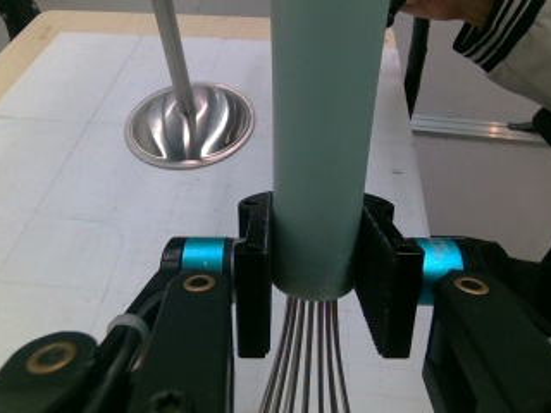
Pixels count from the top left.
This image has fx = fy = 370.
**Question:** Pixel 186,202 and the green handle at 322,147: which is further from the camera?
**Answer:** Pixel 186,202.

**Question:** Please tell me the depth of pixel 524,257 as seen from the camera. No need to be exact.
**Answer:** About 106 cm.

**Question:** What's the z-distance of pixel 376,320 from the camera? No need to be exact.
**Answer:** About 8 cm.

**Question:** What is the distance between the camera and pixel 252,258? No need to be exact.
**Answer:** About 8 cm.

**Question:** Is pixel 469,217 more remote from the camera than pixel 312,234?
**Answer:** Yep.

